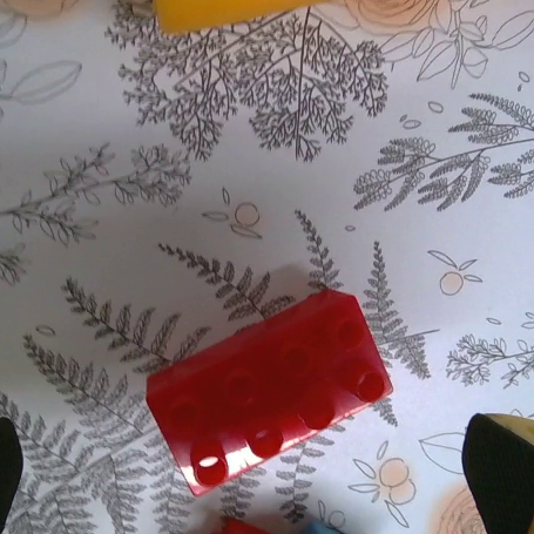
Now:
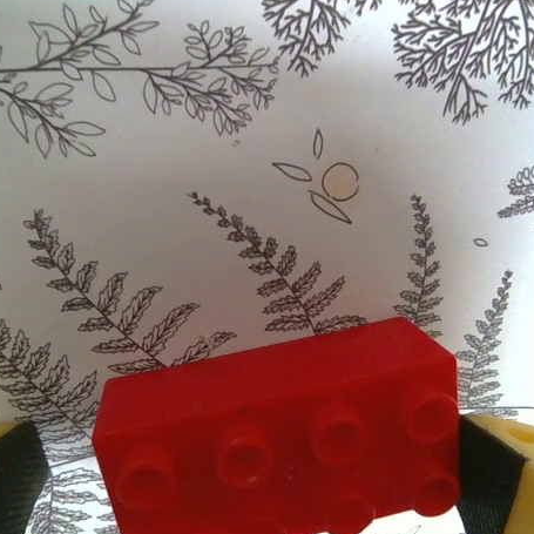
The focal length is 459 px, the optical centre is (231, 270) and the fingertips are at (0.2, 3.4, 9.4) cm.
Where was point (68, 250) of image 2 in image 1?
[91, 298]
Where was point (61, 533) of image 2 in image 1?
[128, 505]
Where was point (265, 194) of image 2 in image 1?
[203, 233]
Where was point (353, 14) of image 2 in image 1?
[224, 120]
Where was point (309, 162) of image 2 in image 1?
[224, 208]
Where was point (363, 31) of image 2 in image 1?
[232, 127]
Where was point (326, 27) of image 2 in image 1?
[210, 131]
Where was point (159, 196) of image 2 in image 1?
[138, 252]
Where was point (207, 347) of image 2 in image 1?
[194, 341]
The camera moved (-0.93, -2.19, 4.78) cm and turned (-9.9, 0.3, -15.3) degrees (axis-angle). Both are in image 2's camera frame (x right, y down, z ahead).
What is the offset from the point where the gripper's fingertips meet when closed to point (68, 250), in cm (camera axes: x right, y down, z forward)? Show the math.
Match in image 1: (91, 298)
Lens distortion: small
Without the rotation = (91, 298) rotated by (9.9, -0.3, 15.3) degrees = (95, 180)
Disparity in y = 180 - 250 = -70 px
Pixels from centre = 180 - 270 = -90 px
Depth = (focal length * move down - pixels from centre * move ahead) / disparity = (459 * (-2.19) - (-90) * 4.78) / (-70) = (-1005.21 - (-430.2)) / (-70) = -575.01 / (-70) = 8.2 cm
Right of the camera = (x - centre x) * depth / focal length = (68 - 231) * 8.2 / 459 = -2.9 cm
Down from the camera = (y - centre y) * depth / focal length = (250 - 270) * 8.2 / 459 = -0.4 cm
From the fingertips = (right, down, depth) - fingertips = (-2.9, -0.4, 8.2) - (0.2, 3.4, 9.4) = (-3.1, -3.8, -1.2) cm
Between the fingers? no
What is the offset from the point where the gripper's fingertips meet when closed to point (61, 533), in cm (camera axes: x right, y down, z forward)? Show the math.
Match in image 1: (128, 505)
Lens distortion: small
Without the rotation = (128, 505) rotated by (9.9, -0.3, 15.3) degrees = (87, 381)
Disparity in y = 381 - 533 = -152 px
Pixels from centre = 381 - 270 = 111 px
Depth = (focal length * move down - pixels from centre * move ahead) / disparity = (459 * (-2.19) - 111 * 4.78) / (-152) = (-1005.21 - 530.58) / (-152) = -1535.79 / (-152) = 10.1 cm
Right of the camera = (x - centre x) * depth / focal length = (61 - 231) * 10.1 / 459 = -3.7 cm
Down from the camera = (y - centre y) * depth / focal length = (533 - 270) * 10.1 / 459 = 5.8 cm
From the fingertips = (right, down, depth) - fingertips = (-3.7, 5.8, 10.1) - (0.2, 3.4, 9.4) = (-3.9, 2.4, 0.7) cm
Between the fingers? no
